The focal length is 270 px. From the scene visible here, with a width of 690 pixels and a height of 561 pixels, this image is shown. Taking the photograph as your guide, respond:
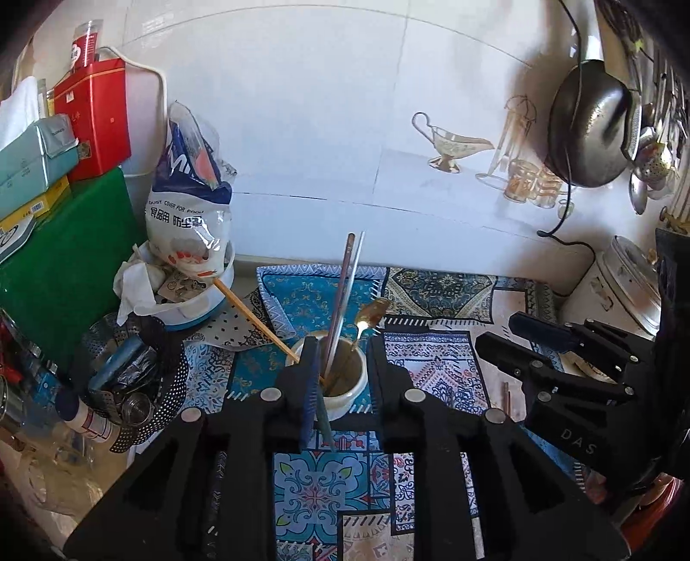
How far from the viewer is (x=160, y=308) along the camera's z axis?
280mm

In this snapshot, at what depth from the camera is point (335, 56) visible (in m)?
0.247

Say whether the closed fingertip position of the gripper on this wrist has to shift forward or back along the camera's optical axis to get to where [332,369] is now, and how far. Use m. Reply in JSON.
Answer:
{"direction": "forward", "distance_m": 0.185}

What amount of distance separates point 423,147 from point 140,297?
17.31 inches

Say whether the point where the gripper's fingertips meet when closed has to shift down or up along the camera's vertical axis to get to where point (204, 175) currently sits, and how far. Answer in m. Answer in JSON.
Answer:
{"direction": "up", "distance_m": 0.147}

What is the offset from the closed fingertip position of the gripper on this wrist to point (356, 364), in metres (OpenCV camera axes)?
(0.013, 0.066, 0.166)

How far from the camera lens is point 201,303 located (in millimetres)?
318

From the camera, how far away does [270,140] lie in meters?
0.328

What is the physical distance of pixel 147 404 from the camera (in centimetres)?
24.1

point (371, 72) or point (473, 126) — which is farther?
point (473, 126)

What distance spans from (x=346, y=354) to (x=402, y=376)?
0.749 feet

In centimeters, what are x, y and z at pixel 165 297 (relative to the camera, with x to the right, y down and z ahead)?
(-27.4, 3.0, 33.6)

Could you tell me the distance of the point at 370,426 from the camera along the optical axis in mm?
318

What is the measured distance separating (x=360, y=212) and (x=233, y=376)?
1.038ft

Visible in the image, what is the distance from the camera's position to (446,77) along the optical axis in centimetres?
25.6

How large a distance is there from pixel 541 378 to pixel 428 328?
0.363 metres

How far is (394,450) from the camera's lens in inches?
2.49

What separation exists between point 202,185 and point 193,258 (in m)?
0.109

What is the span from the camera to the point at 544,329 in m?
0.144

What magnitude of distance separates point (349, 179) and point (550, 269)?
1.610 ft

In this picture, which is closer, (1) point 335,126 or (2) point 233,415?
(2) point 233,415

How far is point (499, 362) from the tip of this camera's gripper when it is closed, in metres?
0.091

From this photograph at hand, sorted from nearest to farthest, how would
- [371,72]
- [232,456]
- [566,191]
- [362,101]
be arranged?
[232,456], [371,72], [362,101], [566,191]

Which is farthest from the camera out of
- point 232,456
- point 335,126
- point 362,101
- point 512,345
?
point 335,126

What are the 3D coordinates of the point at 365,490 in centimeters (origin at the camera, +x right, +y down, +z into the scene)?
(2.5, 26.3, 25.1)

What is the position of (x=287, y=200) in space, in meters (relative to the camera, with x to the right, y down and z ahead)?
(-0.091, -0.120, 0.396)

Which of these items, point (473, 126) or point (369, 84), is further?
point (473, 126)
